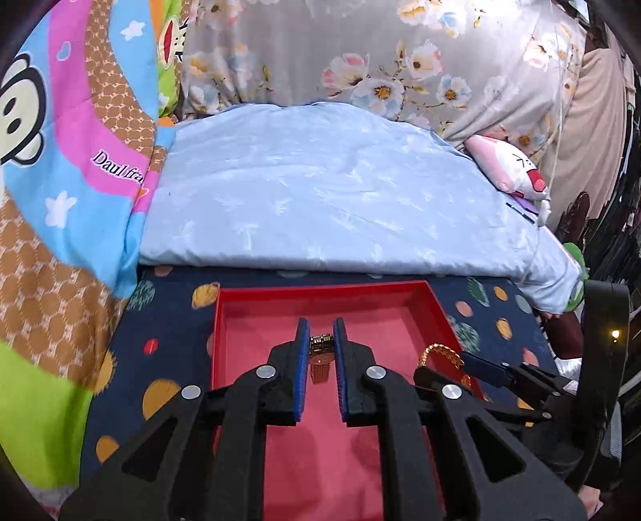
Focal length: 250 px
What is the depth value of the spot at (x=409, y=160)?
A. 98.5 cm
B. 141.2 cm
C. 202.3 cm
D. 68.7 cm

D

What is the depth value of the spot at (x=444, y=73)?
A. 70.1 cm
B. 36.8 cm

A

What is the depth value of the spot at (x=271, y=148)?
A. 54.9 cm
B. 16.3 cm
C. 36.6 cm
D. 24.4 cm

A

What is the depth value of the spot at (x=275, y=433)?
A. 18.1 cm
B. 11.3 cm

A

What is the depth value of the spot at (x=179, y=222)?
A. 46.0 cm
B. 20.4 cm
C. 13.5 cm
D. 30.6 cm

D

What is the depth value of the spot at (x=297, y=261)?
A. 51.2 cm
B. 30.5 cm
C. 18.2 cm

B

